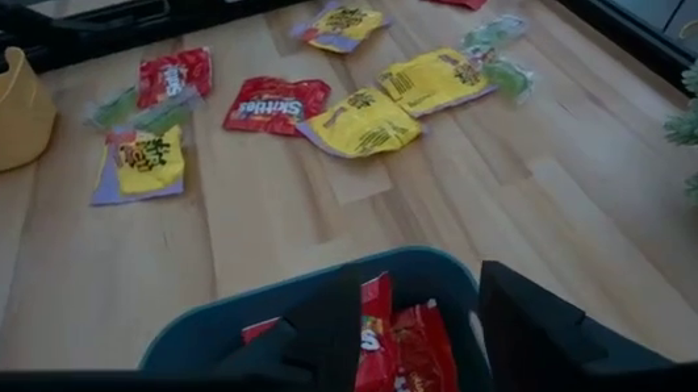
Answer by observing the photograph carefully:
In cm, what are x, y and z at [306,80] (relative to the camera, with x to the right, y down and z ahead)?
(-3.8, -10.5, 39.9)

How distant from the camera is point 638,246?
0.254 m

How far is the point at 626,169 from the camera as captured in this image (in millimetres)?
292

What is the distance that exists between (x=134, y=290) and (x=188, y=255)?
39 mm

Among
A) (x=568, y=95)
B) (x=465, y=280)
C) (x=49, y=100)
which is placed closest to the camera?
(x=465, y=280)

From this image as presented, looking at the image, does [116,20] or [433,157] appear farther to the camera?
[116,20]

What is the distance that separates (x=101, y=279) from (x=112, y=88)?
230mm

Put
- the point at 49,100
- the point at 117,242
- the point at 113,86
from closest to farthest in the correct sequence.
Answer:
the point at 117,242
the point at 49,100
the point at 113,86

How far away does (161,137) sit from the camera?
34.6 centimetres

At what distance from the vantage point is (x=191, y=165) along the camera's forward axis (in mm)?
355

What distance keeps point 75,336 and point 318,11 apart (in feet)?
1.287

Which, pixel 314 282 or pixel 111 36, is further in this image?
pixel 111 36

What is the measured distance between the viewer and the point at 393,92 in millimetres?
369

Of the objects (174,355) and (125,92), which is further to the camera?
(125,92)

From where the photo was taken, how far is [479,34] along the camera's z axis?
415 mm

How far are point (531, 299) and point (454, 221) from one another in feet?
0.684

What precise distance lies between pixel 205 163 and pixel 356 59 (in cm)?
17.5

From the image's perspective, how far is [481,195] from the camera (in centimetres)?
29.5

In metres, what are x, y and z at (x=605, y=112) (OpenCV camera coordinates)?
(0.204, -0.066, 0.331)

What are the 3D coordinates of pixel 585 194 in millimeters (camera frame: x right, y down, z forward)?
(162, -1, 284)

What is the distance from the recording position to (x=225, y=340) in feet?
0.706

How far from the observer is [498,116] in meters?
0.344

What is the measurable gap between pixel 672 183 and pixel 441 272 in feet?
0.642
